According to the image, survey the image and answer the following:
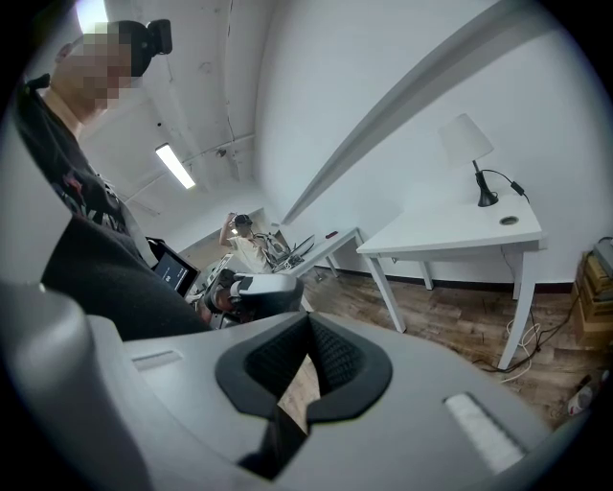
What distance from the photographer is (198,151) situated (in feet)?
6.154

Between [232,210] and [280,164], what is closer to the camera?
[280,164]

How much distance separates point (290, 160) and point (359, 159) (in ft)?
3.259

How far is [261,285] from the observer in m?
0.167

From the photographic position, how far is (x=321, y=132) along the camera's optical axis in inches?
42.90

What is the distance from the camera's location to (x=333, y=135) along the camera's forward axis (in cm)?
100.9

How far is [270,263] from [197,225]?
2885 millimetres

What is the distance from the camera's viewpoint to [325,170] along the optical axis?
144.0cm

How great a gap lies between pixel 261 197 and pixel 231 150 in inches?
58.96

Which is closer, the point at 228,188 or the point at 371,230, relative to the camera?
the point at 371,230

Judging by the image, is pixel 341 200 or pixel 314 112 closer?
pixel 314 112

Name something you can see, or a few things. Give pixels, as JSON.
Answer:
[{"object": "strip light", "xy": [175, 166]}]

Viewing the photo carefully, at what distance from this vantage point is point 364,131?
0.922 meters

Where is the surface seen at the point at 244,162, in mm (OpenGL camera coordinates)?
(-1480, 1811, -2872)

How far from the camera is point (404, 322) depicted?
916 mm

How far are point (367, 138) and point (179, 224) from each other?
4.145 metres

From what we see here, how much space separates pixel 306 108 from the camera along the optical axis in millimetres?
1039

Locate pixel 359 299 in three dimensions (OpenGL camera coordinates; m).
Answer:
(0.564, -0.651, -1.532)
